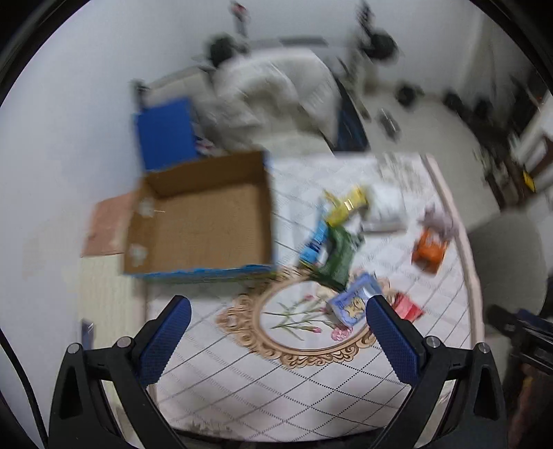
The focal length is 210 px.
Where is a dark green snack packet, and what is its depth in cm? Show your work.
Pixel: (333, 275)
Edges: (326, 286), (346, 230)
Apparent size = √((346 − 326)² + (286 − 230)²) = 59 px
Physical size ≈ 11.9 cm
Depth = focal length × physical size ÷ apparent size = 210 × 11.9 ÷ 59 = 42.4 cm
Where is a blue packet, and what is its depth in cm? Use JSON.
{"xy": [348, 304], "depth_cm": 36.9}
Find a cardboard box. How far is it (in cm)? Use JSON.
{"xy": [200, 222], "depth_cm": 48.8}
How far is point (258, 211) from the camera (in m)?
0.479
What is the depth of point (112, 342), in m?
0.393
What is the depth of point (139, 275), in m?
0.372
